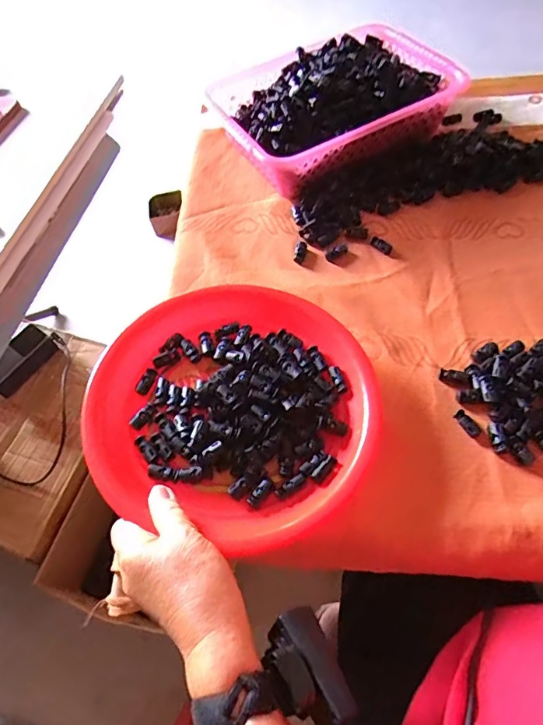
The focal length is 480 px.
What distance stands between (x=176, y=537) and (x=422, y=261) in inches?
15.88

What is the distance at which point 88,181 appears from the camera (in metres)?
0.77

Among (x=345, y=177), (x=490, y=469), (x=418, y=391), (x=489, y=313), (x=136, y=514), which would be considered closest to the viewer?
(x=136, y=514)

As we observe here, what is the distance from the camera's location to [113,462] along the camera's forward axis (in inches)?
16.00

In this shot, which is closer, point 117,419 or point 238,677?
point 238,677

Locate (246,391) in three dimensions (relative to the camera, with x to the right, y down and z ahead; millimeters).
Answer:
(-22, 26, 433)

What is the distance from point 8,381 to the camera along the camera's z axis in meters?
0.83

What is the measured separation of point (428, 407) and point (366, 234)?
0.24m

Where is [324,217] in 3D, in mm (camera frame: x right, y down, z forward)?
(64, -176, 581)

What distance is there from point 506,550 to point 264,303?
309 millimetres

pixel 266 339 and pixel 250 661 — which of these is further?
pixel 266 339

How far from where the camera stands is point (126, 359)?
45.3 centimetres

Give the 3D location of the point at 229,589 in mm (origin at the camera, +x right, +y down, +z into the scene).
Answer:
(-28, 151, 314)

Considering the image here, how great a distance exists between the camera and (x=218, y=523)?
1.286 ft

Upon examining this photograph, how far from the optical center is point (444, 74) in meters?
0.63

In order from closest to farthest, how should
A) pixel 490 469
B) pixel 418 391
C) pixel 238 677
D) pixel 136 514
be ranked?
pixel 238 677 < pixel 136 514 < pixel 490 469 < pixel 418 391

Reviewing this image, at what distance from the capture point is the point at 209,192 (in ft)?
2.12

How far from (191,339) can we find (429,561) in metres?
0.30

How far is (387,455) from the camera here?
41.2cm

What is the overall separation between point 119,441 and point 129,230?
1.00 m

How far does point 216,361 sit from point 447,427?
228 mm

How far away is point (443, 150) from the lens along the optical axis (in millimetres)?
611
